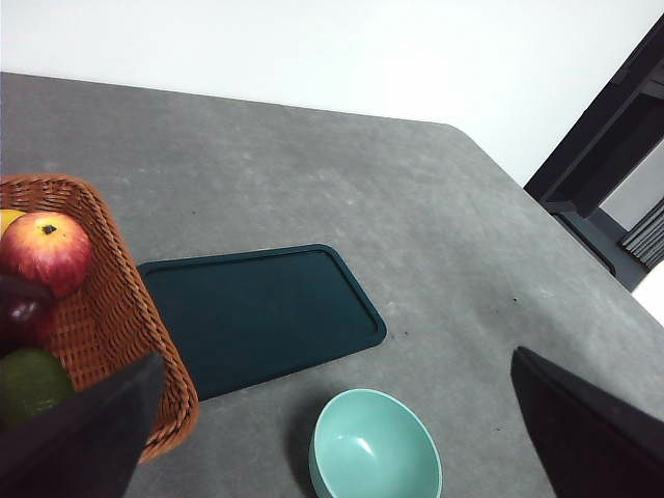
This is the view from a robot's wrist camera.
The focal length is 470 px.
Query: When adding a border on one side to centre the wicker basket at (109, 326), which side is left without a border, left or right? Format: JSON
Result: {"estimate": "right"}
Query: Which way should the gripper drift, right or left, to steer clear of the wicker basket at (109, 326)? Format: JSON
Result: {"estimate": "right"}
